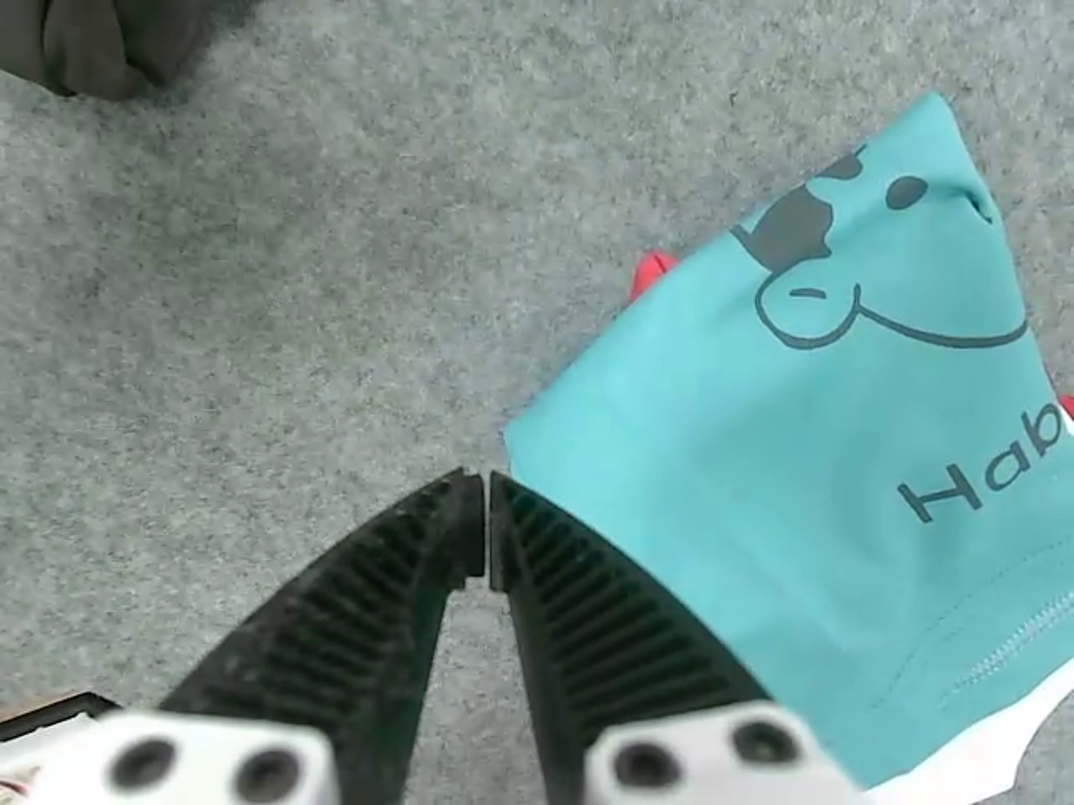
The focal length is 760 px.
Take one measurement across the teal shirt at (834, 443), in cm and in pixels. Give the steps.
Real size ≈ 16.7 cm
Edge pixels: (703, 250), (1010, 703)
Size in the image = sqrt((1010 - 703)^2 + (703 - 250)^2) = 547 px
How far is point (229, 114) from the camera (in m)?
0.223
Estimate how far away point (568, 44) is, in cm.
22.9
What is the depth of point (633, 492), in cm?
21.2
